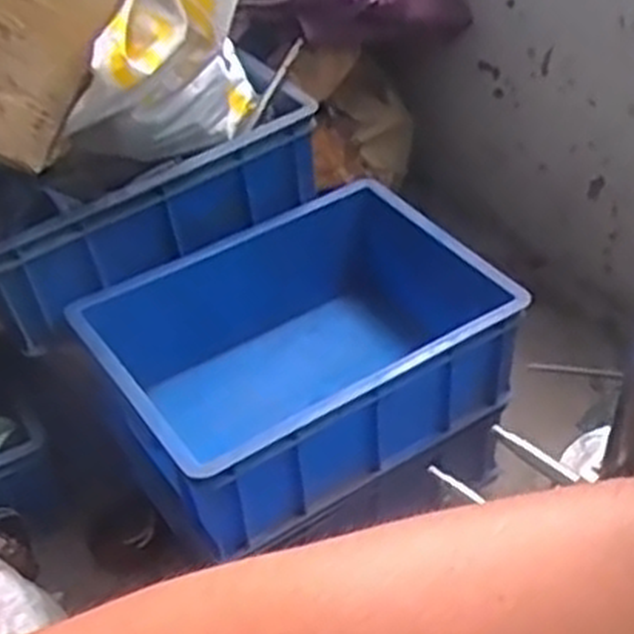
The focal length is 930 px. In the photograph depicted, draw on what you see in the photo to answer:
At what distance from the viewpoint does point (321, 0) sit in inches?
44.50

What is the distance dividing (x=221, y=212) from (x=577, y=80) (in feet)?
1.701

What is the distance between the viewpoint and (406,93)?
137.8cm

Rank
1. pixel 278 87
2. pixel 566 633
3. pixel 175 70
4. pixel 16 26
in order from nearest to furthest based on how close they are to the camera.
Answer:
1. pixel 566 633
2. pixel 16 26
3. pixel 175 70
4. pixel 278 87

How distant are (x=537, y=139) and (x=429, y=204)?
25.0 cm

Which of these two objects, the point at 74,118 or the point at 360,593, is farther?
the point at 74,118

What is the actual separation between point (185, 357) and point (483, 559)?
0.874 metres

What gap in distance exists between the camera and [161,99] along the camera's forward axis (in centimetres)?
96.2

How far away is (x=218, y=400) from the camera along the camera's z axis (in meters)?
1.107

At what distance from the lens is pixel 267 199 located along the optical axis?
3.488 ft

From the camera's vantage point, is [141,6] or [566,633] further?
[141,6]

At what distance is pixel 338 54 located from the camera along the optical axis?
1261mm

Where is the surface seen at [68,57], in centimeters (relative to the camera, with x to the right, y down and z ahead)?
(-22.4, -23.2, 89.2)

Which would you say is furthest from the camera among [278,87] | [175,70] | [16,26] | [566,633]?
[278,87]

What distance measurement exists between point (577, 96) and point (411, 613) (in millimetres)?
1120

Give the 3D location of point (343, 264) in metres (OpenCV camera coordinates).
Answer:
(0.033, -0.060, 1.119)

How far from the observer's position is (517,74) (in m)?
1.302

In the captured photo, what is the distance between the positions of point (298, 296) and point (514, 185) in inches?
17.91

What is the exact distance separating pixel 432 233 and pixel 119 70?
42.5cm

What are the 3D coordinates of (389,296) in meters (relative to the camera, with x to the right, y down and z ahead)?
(0.089, -0.023, 1.130)

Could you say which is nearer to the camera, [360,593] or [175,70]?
[360,593]

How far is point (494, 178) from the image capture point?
4.698ft

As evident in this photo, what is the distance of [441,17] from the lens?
128.6cm
